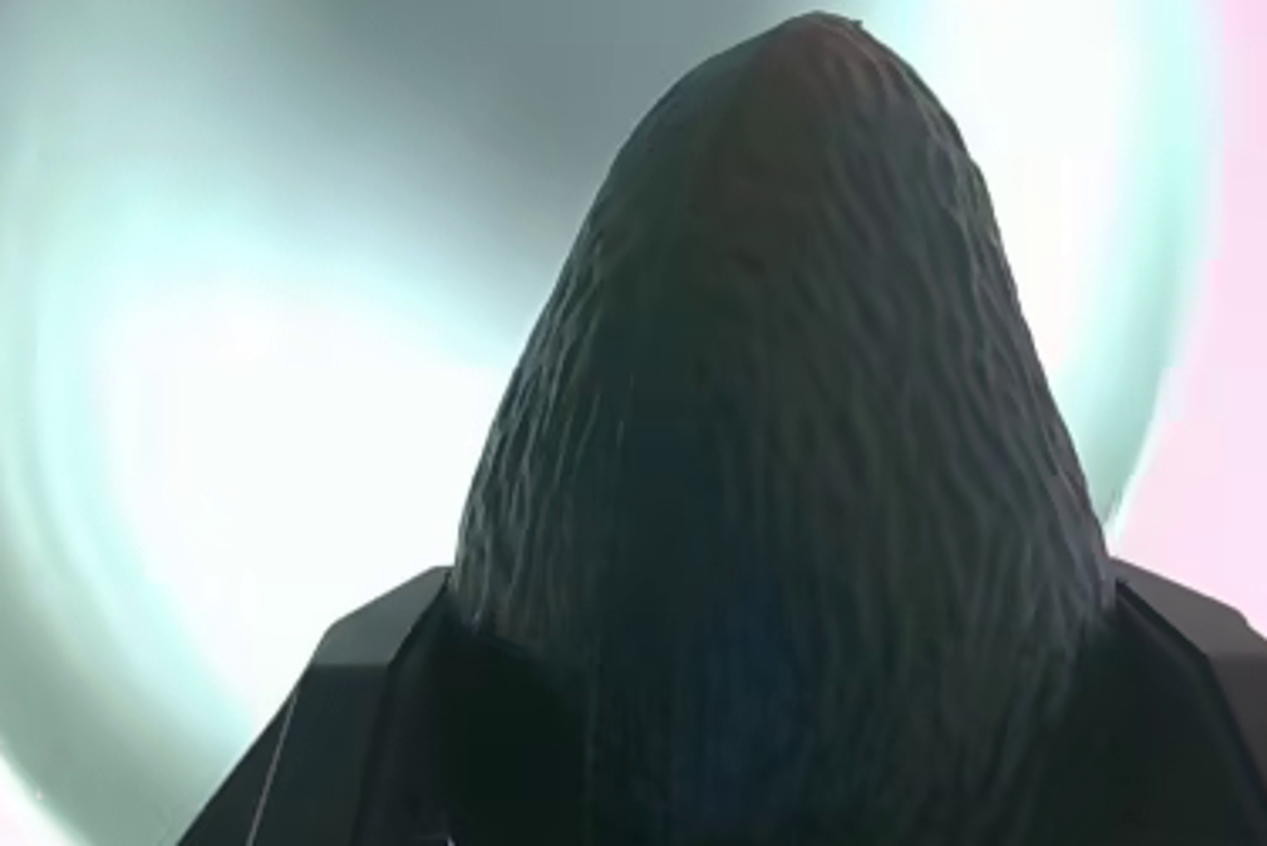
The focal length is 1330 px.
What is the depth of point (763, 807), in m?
0.089
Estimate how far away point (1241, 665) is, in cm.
9.7
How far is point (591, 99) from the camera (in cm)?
16.9
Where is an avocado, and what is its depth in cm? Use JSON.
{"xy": [776, 628], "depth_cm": 8.7}
